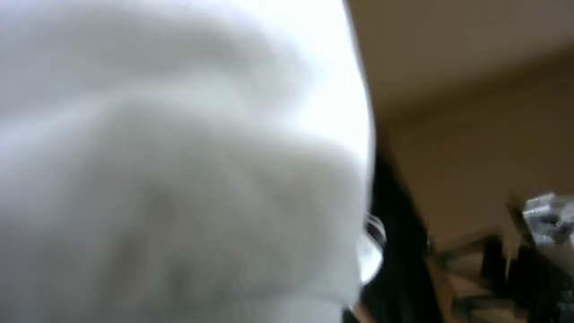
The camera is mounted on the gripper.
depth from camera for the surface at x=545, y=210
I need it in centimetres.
The surface at x=545, y=210 sits about 27.6 cm away.
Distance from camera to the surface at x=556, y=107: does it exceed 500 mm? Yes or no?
Yes.
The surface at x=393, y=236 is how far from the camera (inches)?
That's 27.0 in.
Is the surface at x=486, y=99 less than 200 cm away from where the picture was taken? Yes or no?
Yes.
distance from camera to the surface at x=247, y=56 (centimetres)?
I'd say 7.9 cm.
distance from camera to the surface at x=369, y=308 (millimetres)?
518 mm from the camera.
